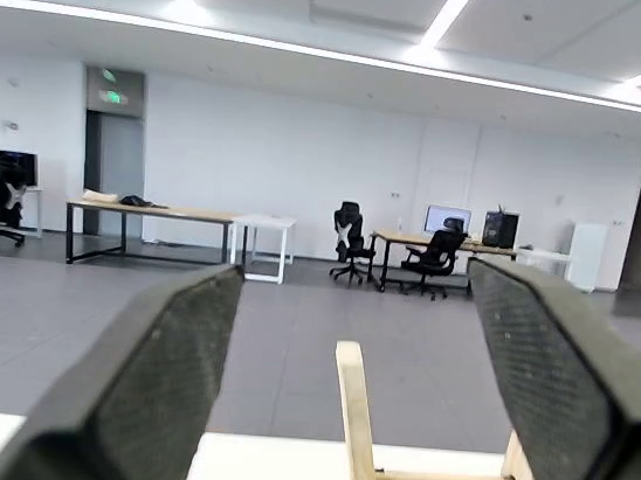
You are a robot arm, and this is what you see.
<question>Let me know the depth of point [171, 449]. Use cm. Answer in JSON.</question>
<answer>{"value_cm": 6.4}</answer>
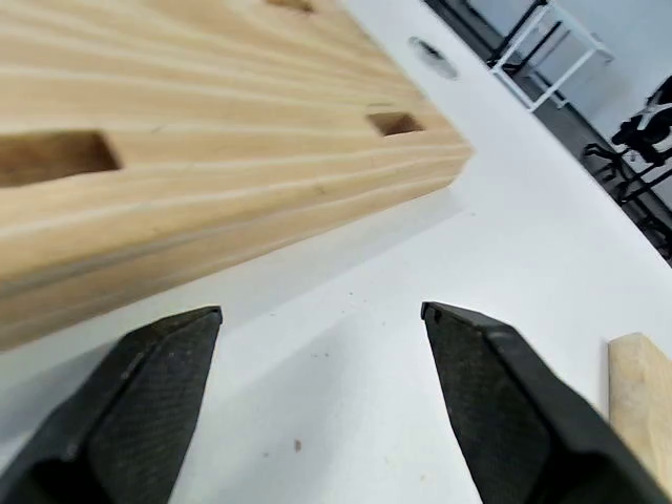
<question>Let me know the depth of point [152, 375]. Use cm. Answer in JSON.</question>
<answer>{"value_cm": 6.4}</answer>
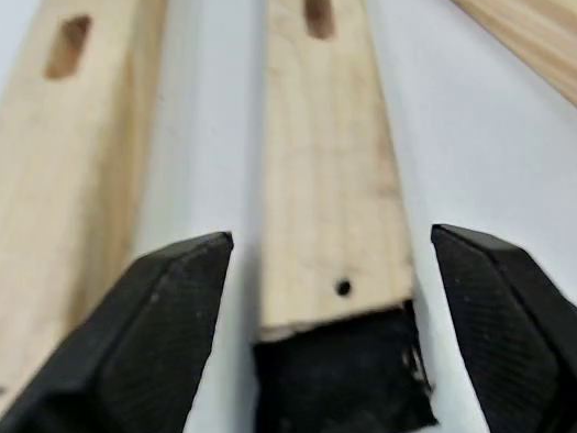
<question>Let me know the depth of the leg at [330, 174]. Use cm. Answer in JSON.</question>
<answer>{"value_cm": 10.5}</answer>
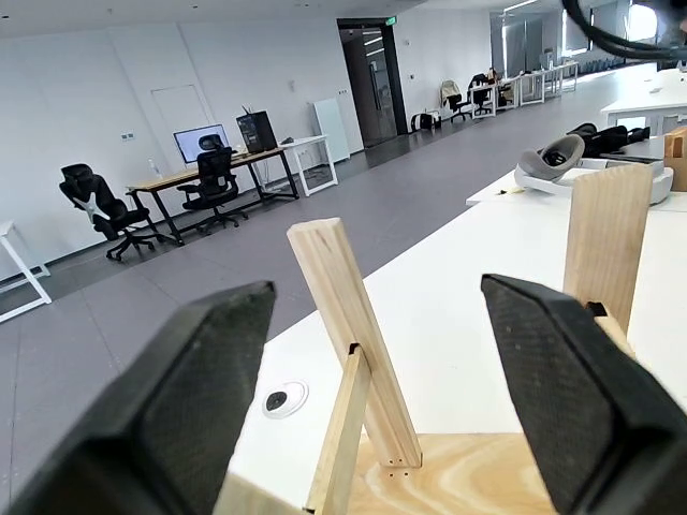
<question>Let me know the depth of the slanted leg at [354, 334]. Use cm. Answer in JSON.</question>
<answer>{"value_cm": 19.7}</answer>
